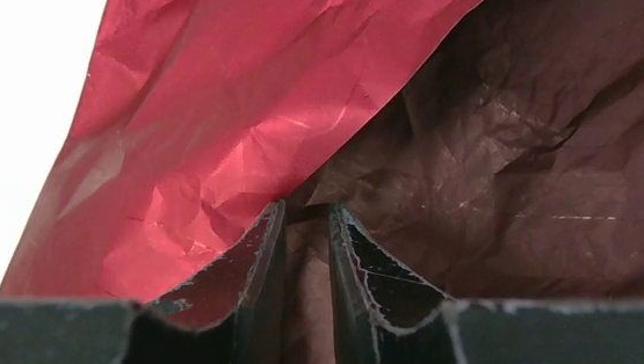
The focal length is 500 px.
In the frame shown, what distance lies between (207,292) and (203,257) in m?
0.070

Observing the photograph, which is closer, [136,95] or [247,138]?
[247,138]

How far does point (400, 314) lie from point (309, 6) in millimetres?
101

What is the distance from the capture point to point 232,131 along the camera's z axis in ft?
0.464

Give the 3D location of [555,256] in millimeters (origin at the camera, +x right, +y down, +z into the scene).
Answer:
(76, 24, 167)

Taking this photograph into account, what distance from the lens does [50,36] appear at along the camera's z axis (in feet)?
0.768

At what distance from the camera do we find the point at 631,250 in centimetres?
16.0

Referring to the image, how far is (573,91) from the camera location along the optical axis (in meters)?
0.166

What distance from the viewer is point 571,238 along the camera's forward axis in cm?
16.6

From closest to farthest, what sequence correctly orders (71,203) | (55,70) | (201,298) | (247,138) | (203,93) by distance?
(201,298), (247,138), (203,93), (71,203), (55,70)

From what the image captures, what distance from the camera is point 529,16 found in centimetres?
17.2

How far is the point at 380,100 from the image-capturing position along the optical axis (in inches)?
4.87

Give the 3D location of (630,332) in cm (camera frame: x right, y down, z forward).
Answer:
(2.0, 1.0, 3.3)

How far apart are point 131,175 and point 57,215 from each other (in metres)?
0.055

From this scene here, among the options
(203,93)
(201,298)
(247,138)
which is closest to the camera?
(201,298)

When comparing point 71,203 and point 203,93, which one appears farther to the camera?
point 71,203

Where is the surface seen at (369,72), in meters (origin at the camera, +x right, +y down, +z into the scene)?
(0.012, -0.028, 0.126)

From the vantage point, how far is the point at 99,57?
0.666 ft

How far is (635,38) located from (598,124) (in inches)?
1.20

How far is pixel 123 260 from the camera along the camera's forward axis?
15.9cm

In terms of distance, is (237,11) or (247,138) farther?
(237,11)

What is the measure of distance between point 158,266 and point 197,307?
0.088 metres

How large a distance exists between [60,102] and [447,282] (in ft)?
0.615
